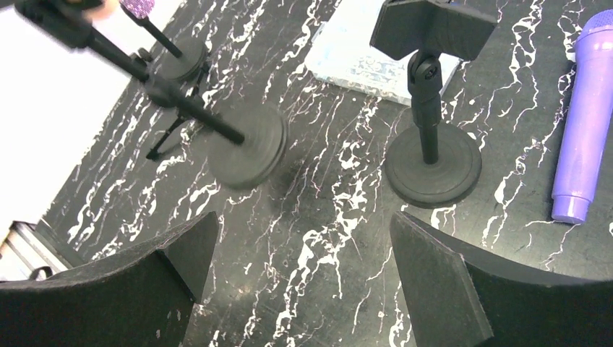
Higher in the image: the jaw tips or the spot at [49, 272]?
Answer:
The jaw tips.
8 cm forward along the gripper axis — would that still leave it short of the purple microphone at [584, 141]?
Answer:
Yep.
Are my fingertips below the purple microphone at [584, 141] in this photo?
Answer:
Yep.
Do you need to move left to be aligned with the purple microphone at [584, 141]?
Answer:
Nope.
